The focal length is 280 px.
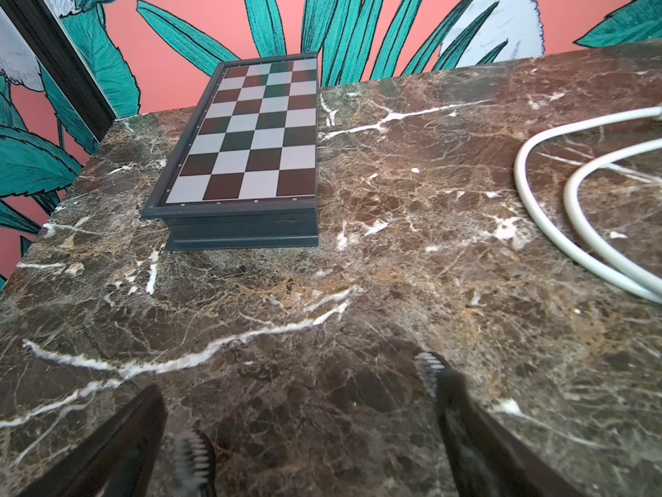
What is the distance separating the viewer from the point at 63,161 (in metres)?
0.308

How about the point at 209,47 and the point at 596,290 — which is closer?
the point at 596,290

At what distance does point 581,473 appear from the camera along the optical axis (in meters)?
0.137

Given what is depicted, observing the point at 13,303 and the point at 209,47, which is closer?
the point at 13,303

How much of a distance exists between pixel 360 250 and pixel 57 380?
0.707 ft

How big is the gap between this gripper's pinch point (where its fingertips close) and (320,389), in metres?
0.066

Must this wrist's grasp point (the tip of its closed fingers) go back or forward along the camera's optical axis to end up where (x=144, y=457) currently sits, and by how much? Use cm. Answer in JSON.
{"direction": "back", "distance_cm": 1.7}

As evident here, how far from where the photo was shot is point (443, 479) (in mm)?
135

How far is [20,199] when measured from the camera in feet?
0.839

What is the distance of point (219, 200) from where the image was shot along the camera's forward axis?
0.628ft

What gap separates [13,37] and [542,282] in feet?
1.762

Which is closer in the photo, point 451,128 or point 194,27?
point 451,128

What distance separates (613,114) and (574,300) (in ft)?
0.634

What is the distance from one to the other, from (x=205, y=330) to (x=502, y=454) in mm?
162

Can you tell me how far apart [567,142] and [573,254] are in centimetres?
12.6

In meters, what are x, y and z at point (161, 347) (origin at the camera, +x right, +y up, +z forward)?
(-0.111, -0.060, 0.171)

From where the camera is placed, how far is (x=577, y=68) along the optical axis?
1.115 feet

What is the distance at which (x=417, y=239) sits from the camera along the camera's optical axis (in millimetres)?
213

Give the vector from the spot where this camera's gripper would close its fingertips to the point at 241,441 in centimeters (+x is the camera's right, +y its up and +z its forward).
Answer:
(-3.6, -4.6, 4.7)

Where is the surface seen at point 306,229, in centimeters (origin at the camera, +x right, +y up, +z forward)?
(-1.9, 1.3, 20.1)

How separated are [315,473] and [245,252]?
0.138m

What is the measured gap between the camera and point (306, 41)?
1.131ft

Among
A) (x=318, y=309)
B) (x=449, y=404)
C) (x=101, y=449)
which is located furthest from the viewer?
(x=318, y=309)

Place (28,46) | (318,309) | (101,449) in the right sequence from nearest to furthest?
(101,449) < (318,309) < (28,46)

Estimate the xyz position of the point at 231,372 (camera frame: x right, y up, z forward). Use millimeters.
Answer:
(-61, -69, 162)

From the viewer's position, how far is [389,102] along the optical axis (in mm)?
325

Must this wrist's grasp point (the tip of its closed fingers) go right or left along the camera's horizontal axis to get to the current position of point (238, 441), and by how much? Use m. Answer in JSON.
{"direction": "left", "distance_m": 0.037}
